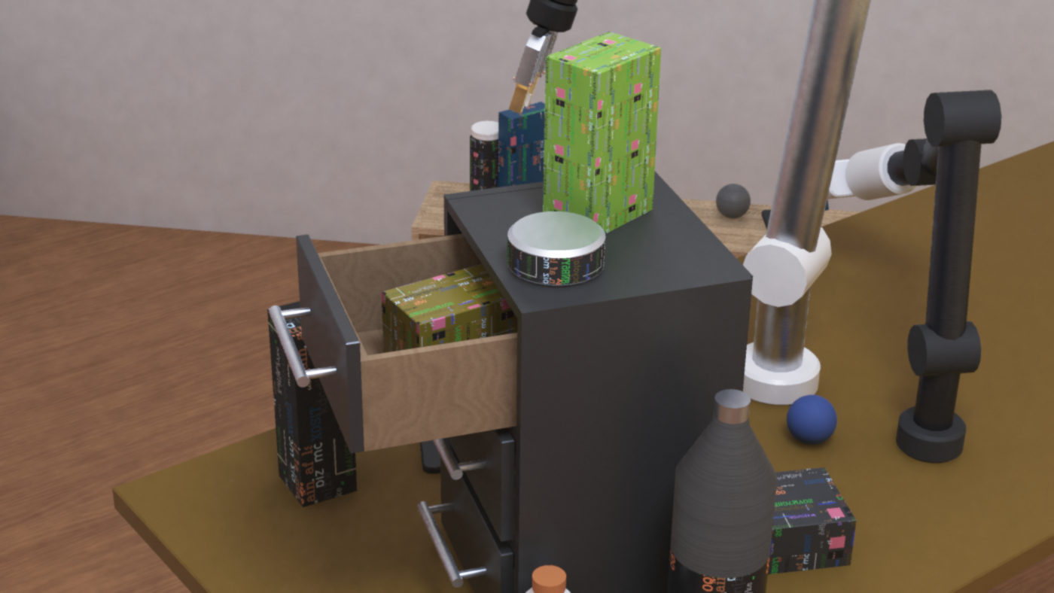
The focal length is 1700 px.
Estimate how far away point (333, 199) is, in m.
4.311
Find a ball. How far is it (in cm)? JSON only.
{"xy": [811, 419], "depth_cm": 189.7}
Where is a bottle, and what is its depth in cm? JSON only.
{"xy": [723, 506], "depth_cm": 143.4}
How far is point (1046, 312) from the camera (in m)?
2.209
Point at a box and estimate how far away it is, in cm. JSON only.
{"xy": [601, 129], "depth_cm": 148.3}
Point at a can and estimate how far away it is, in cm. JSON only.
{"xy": [555, 249], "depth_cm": 143.8}
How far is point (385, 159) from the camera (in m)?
4.235
